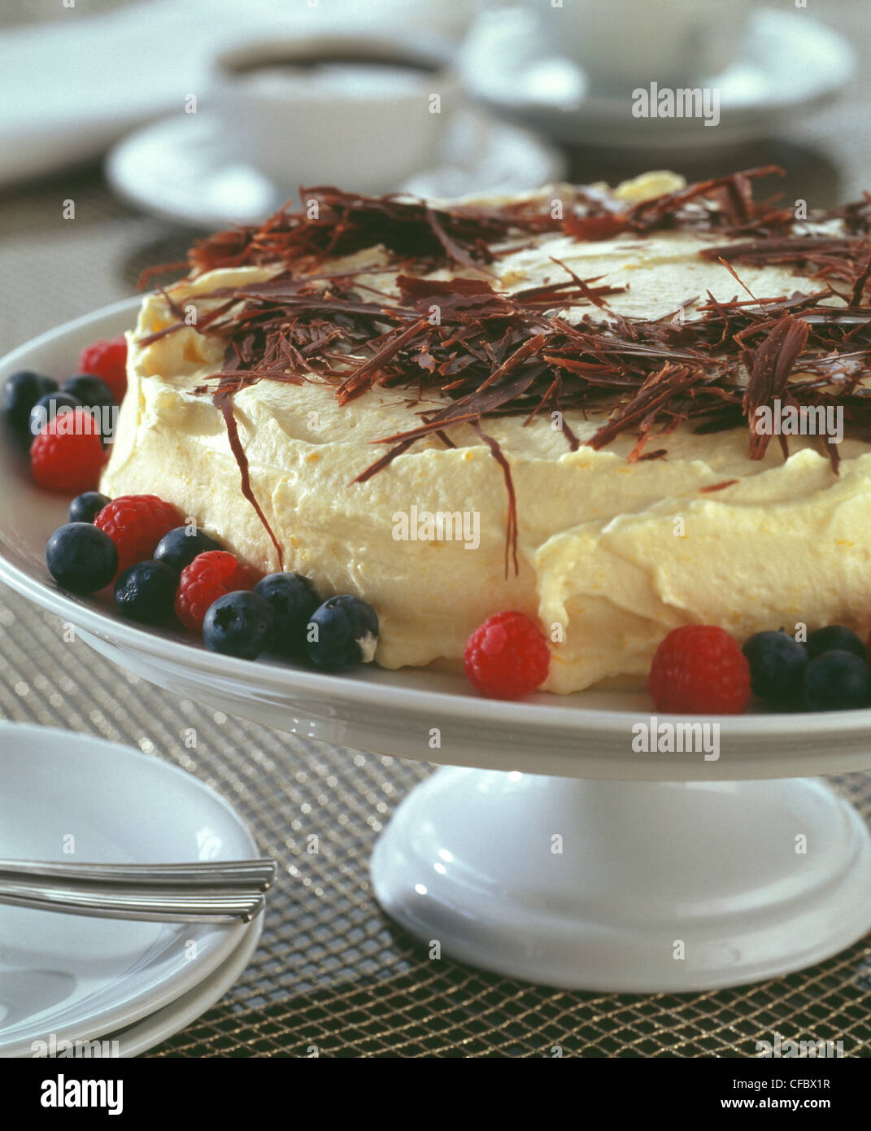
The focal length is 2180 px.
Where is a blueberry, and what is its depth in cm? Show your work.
Location: (289, 609)
Endpoints: (285, 574), (293, 657)
Apparent size = sqrt((293 - 285)^2 + (657 - 574)^2) = 83 px
True size ≈ 1.6 cm
Distance = focal length * true size / apparent size = 2180 * 1.6 / 83 = 42.0 cm
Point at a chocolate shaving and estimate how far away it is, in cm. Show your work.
Location: (241, 457)
Endpoints: (220, 385), (279, 568)
Apparent size = sqrt((279 - 220)^2 + (568 - 385)^2) = 192 px
True size ≈ 3.8 cm
Distance = focal length * true size / apparent size = 2180 * 3.8 / 192 = 43.1 cm
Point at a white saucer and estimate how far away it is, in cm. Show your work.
Location: (247, 196)
Endpoints: (109, 179), (559, 159)
Apparent size = sqrt((559 - 109)^2 + (179 - 159)^2) = 450 px
True size ≈ 17.0 cm
Distance = focal length * true size / apparent size = 2180 * 17.0 / 450 = 82.4 cm
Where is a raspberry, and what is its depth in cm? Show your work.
Location: (699, 673)
Endpoints: (651, 664), (749, 682)
Apparent size = sqrt((749 - 651)^2 + (682 - 664)^2) = 100 px
True size ≈ 1.8 cm
Distance = focal length * true size / apparent size = 2180 * 1.8 / 100 = 39.2 cm
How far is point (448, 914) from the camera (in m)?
0.472
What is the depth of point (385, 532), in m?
0.414
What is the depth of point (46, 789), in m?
0.470
